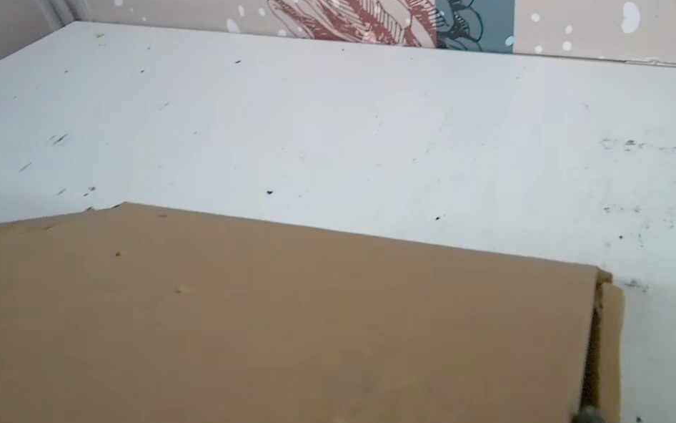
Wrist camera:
What is the true 3D distance from point x=221, y=74 to point x=617, y=260?
42 cm
What's the range from the camera to point x=375, y=66?
47 cm
What's nearer the camera in this picture, point x=12, y=140 or point x=333, y=174?
Point x=333, y=174
Say which is nearer to the lens: point x=221, y=74 or point x=617, y=260.
Point x=617, y=260
Taking depth into account, what's the distance between point x=375, y=66 and point x=333, y=174?
16 cm
